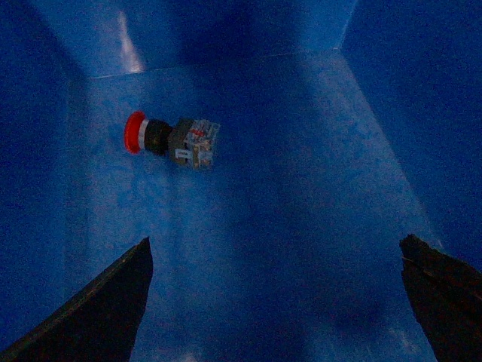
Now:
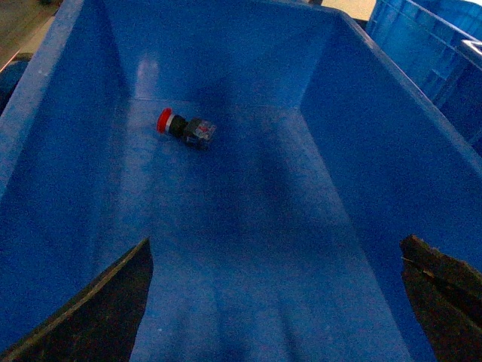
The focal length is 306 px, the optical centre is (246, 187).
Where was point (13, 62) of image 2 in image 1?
out of view
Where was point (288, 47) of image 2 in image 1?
out of view
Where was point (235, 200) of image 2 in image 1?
[261, 237]
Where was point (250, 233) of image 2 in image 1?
[290, 293]
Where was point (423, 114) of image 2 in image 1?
out of view
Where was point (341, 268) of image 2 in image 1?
hidden
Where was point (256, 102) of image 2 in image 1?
[274, 50]
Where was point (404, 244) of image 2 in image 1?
on the gripper
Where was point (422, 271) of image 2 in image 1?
on the gripper
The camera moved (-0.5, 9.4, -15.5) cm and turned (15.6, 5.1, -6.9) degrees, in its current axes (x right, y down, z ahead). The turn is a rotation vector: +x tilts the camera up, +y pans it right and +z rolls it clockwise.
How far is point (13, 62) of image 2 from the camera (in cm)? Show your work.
Same point in image 1: out of view, so can't triangulate
Depth by eye ≈ 57.2 cm
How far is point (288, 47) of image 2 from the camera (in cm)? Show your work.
Same point in image 1: out of view, so can't triangulate
Depth by eye ≈ 46.8 cm
